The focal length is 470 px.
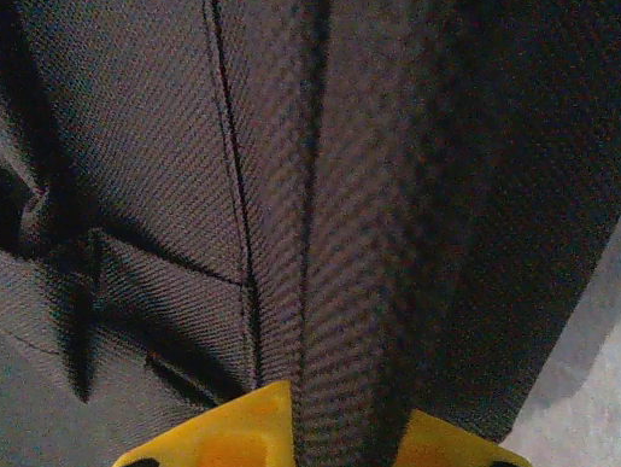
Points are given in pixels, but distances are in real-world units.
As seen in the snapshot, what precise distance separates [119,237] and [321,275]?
0.101 metres

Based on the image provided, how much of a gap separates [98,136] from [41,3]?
34mm

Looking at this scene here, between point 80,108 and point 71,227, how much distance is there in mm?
37

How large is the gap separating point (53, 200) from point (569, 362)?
0.490 ft

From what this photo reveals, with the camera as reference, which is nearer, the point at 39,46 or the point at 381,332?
the point at 381,332

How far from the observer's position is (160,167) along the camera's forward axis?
11.9 cm

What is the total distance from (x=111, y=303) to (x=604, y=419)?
0.465 ft

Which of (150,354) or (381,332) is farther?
(150,354)

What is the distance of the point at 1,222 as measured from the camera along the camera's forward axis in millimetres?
148

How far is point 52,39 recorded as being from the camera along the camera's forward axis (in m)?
0.120

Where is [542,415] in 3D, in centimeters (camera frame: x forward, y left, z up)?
(13.1, -6.6, -5.2)

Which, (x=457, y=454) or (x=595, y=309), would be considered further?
(x=595, y=309)

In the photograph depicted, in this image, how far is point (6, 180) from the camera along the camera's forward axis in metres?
0.154

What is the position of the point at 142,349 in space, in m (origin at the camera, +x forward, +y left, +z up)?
(0.145, 0.051, -0.035)

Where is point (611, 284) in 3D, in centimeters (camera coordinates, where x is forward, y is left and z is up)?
(10.7, -7.0, -1.2)

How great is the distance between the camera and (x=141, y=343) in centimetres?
14.5

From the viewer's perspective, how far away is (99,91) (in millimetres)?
120

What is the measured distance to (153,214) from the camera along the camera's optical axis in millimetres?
127

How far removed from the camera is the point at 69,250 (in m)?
0.142

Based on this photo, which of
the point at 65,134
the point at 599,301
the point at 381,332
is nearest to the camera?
the point at 381,332

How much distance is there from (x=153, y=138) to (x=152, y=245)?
0.031m

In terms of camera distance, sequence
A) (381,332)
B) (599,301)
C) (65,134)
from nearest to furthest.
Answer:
(381,332) < (599,301) < (65,134)

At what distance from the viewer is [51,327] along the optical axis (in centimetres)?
14.8
